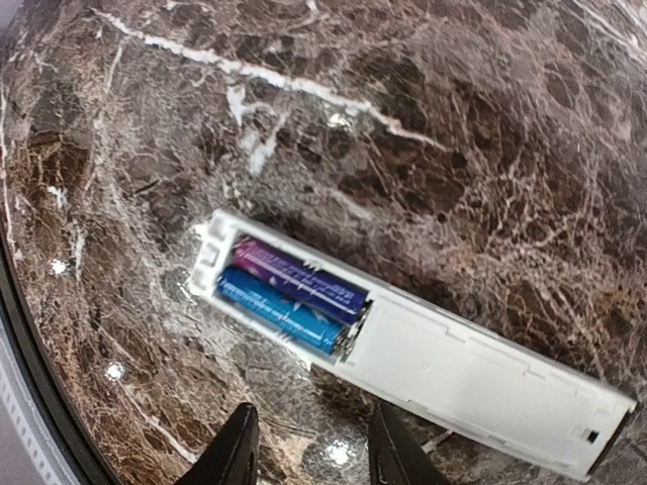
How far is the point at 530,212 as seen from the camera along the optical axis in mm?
99

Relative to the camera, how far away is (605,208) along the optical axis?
9.0 centimetres

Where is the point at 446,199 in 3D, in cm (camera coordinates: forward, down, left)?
(10.9, -1.5, -4.4)

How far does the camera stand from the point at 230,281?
0.103 meters

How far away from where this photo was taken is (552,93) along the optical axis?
9.7 cm

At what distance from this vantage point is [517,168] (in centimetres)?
10.1

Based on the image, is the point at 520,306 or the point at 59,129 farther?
the point at 59,129

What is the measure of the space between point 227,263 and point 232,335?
0.040 m

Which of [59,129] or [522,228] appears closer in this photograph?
[522,228]

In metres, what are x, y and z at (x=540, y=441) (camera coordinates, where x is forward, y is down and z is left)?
(0.072, 0.056, -0.064)

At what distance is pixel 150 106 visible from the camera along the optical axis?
0.154m

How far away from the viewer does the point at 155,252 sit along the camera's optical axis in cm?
14.6

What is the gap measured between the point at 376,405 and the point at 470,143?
9.7 centimetres

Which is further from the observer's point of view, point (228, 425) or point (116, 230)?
point (116, 230)

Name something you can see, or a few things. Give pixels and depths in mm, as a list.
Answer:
- remote control (475, 375): 79 mm

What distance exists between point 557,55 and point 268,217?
0.130 m

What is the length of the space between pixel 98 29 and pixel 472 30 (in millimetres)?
238

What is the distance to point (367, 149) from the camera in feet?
0.388
